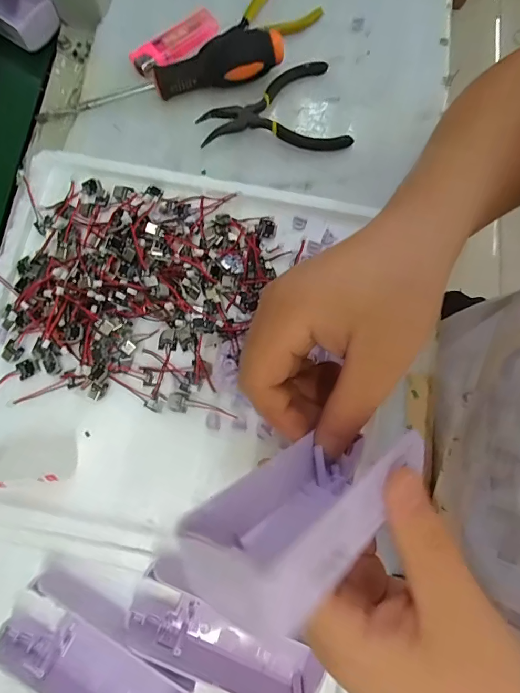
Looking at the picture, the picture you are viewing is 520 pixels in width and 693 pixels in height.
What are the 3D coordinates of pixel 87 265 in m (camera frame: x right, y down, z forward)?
(-0.117, -0.055, 0.272)

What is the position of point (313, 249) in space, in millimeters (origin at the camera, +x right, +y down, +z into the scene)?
(39, -71, 290)

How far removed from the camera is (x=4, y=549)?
0.797 ft

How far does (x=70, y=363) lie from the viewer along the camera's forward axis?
27.0cm

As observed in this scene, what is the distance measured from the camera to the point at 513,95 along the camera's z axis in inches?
9.54

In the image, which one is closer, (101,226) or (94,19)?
(101,226)

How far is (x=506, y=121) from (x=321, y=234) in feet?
0.41

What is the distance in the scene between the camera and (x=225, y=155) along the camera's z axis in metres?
0.32

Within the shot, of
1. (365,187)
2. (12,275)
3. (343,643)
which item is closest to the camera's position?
(343,643)

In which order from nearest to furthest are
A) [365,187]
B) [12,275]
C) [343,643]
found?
[343,643] → [12,275] → [365,187]

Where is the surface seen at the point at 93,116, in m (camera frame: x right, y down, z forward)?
(-0.134, -0.186, 0.323)

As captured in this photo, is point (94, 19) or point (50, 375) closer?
point (50, 375)

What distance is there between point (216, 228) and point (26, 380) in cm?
16.6

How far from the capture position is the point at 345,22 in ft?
1.13

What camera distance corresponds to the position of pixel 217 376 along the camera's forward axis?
0.27 metres

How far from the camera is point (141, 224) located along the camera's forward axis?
27.7cm

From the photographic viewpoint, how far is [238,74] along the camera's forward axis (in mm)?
314

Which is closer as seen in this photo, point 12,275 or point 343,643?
point 343,643

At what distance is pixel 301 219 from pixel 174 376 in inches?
5.70

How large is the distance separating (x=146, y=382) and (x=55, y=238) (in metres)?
0.12

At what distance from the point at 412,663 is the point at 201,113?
36.9 cm

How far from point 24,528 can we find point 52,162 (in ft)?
0.83

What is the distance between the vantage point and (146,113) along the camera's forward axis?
32.3 cm
